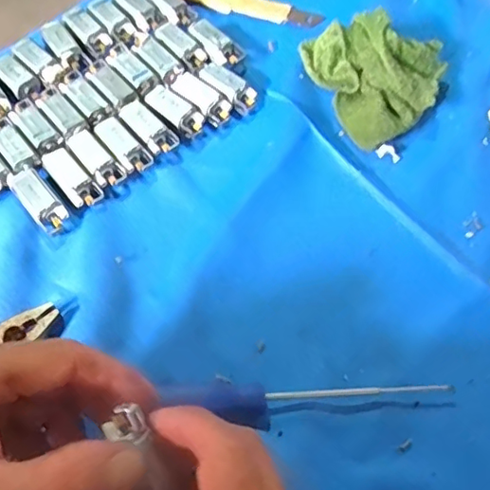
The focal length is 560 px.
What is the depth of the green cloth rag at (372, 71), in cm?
38.8
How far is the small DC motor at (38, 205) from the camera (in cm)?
35.8
